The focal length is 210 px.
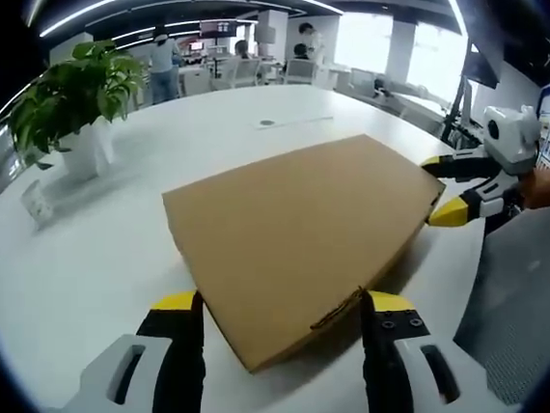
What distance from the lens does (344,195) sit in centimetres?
17.5

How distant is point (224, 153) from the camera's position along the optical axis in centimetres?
40.4

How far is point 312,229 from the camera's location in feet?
0.47

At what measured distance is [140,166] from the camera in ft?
1.20

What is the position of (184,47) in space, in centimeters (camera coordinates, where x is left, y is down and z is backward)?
(267.0, -462.5, -420.3)

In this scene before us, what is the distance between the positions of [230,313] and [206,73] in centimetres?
337.4

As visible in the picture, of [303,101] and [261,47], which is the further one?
[261,47]

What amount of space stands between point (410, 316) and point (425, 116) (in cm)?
256.0

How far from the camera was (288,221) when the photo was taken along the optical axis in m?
0.15

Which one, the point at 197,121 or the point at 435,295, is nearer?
the point at 435,295

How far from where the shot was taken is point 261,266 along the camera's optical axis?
120 millimetres

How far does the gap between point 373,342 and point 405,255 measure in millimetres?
222

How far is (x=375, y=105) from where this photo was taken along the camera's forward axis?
3181 mm

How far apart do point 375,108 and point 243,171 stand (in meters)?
0.96

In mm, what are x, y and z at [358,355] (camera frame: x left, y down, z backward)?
(-80, 144, -147)

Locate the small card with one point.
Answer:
(36,203)

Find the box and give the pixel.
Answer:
[295, 238]

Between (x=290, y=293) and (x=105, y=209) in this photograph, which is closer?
(x=290, y=293)

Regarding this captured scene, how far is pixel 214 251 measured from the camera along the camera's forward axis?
0.13m
